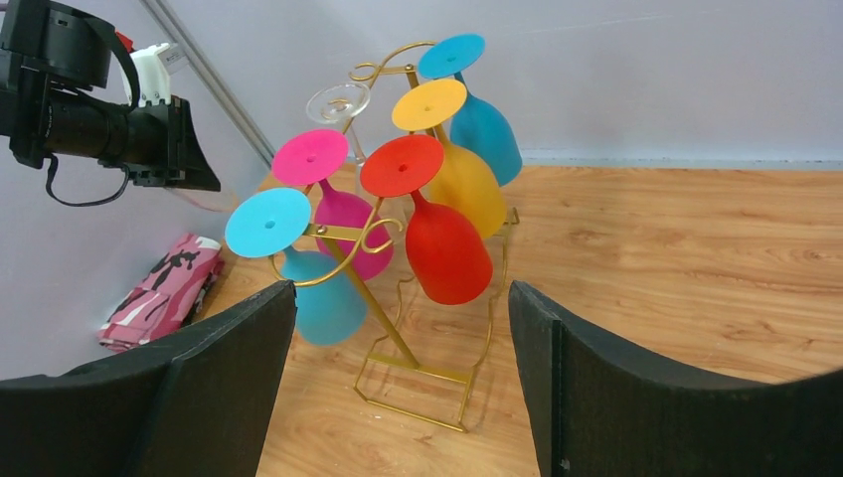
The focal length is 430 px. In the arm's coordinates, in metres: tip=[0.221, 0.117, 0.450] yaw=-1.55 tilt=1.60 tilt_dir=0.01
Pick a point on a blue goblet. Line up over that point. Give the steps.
Blue goblet: pixel (481, 129)
Where the gripper would land: below the image
Error right in the image ≈ 0.027 m
Error up in the image ≈ 0.324 m
Image right, in the arm's axes = (cos(yaw), sin(yaw)) = (cos(-1.55), sin(-1.55)) = (0.021, -1.000)
Image up, in the arm's axes = (-sin(yaw), cos(yaw)) = (1.000, 0.021)
Move = error right × image right + error up × image up = 0.027 × (0.021, -1.000) + 0.324 × (1.000, 0.021) = (0.325, -0.020) m
Goal = tip + move = (0.221, 0.117) + (0.325, -0.020) = (0.546, 0.097) m
Length of the move = √(0.325² + (-0.020)²) = 0.326 m
Lined up already (within 0.02 m)? 0.326 ≥ 0.02, so no
